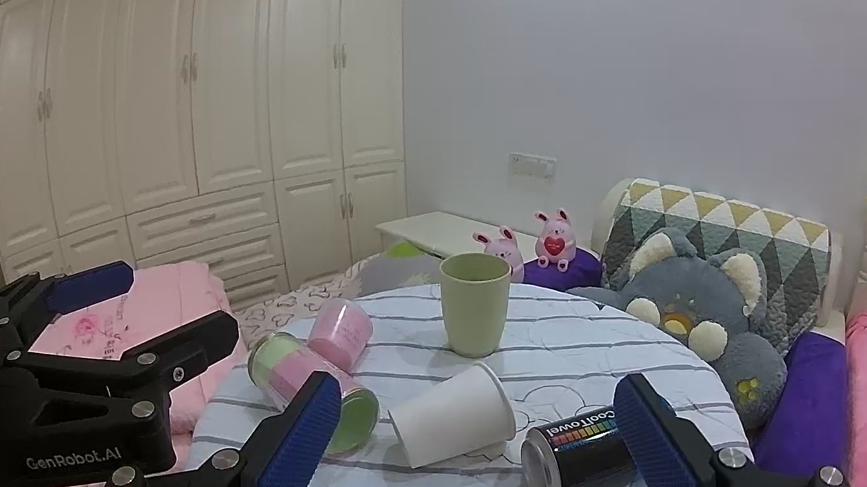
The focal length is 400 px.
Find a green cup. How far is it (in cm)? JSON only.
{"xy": [487, 283], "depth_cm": 40.7}
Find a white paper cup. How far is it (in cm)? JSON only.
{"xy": [466, 415], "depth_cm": 28.8}
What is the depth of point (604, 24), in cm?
115.4
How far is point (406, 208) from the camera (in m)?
2.375
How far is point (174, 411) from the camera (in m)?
0.590
